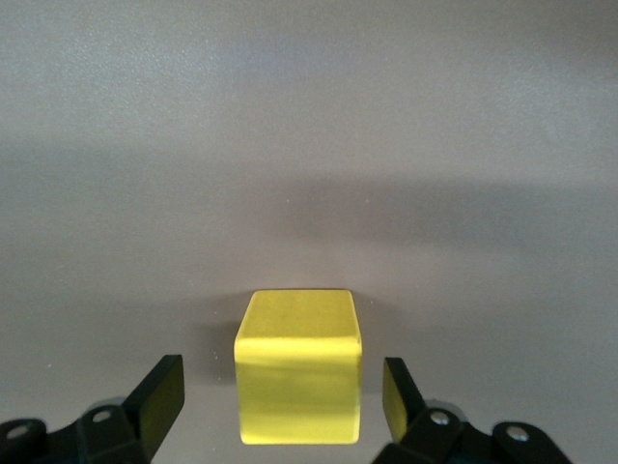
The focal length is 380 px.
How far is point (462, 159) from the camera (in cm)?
17.3
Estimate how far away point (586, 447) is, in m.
0.214
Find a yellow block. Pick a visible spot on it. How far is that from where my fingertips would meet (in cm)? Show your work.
Where the fingertips would meet: at (286, 369), depth ≈ 16.4 cm
Yellow block: at (296, 345), depth ≈ 14.5 cm
Forward = object depth − fingertip depth = 14.5 − 16.4 = -1.9 cm
Right of the fingertips ≈ 0.5 cm
Down from the fingertips ≈ -1.6 cm
Distance = √(forward² + right² + down²) = √((-1.9)² + 0.5² + (-1.6)²) = 2.5 cm
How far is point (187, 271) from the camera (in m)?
0.188
